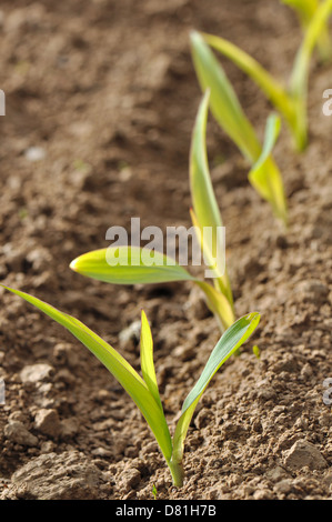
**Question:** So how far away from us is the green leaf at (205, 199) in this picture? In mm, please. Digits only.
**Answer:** 509

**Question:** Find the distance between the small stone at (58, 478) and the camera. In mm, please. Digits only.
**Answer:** 453

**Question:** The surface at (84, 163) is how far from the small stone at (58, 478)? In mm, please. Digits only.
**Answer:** 266

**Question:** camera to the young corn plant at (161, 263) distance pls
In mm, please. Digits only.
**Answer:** 469

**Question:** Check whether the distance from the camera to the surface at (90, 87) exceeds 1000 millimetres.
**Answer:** nope

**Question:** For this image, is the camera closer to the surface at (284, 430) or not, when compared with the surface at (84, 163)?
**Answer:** yep

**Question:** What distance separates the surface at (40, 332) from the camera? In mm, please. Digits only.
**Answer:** 535

